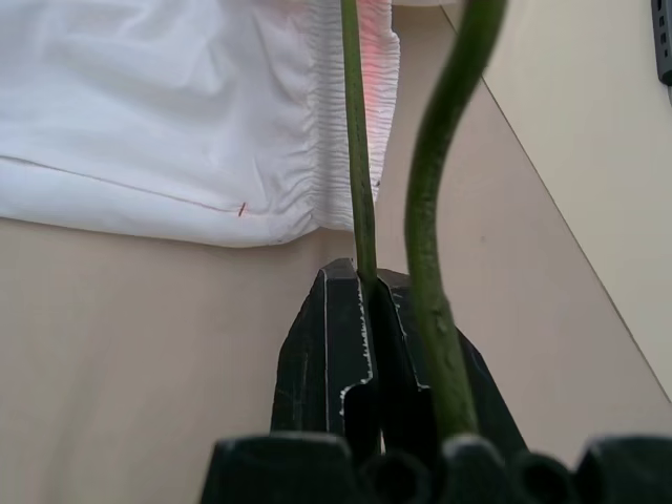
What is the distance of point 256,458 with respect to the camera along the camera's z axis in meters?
0.05

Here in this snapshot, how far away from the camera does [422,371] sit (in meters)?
0.06

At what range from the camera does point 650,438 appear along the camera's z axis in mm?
51

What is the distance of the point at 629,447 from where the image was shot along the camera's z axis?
5.0cm

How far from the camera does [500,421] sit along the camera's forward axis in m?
0.06

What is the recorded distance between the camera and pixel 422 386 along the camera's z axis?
0.06 m

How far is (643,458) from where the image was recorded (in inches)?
1.95
